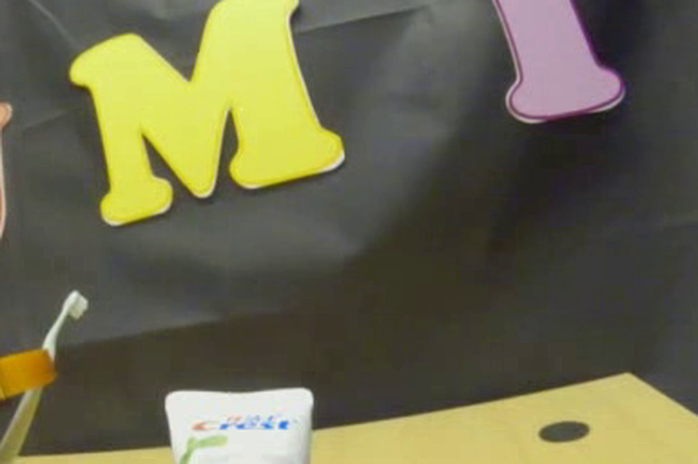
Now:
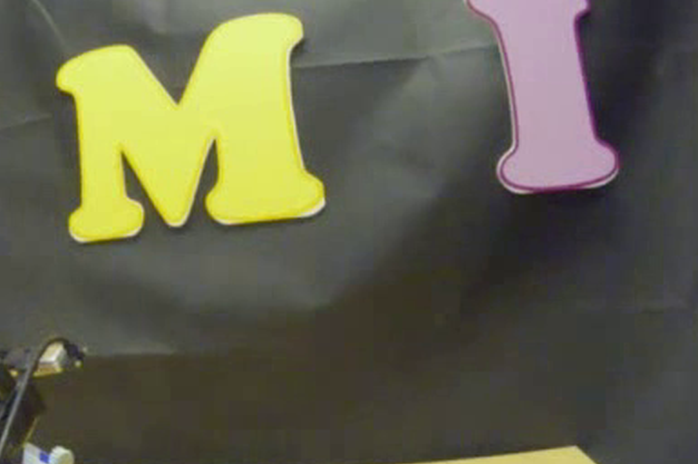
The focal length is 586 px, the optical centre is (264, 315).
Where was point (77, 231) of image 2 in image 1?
[109, 215]
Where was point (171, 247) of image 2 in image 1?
[202, 218]
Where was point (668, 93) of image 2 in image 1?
[657, 13]
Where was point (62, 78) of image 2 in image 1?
[75, 73]
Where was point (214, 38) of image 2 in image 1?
[215, 16]
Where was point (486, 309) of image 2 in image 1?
[519, 241]
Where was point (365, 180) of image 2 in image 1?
[380, 129]
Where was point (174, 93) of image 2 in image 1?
[185, 71]
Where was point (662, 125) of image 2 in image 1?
[659, 46]
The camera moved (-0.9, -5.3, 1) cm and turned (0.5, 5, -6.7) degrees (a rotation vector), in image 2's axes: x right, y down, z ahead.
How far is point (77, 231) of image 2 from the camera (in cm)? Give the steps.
Match in image 1: (109, 215)
Lens distortion: too large to triangulate
Depth ≈ 80.0 cm
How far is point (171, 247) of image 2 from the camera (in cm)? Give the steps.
Match in image 1: (202, 218)
Lens distortion: too large to triangulate
Depth ≈ 76.5 cm
